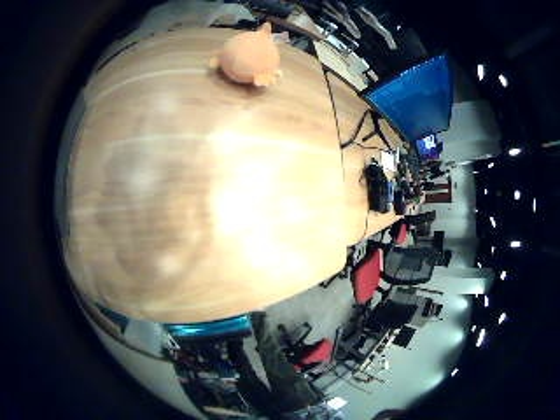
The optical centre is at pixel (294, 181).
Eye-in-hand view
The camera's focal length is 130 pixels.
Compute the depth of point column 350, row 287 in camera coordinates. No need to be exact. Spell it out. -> one hundred fifty-three centimetres
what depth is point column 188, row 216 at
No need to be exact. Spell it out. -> sixteen centimetres
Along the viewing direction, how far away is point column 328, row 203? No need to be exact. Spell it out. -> thirty centimetres
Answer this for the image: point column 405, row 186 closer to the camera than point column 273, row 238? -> nope
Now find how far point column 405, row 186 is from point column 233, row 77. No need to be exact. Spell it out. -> one hundred twelve centimetres
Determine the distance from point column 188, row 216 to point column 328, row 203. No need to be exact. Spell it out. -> twenty-eight centimetres
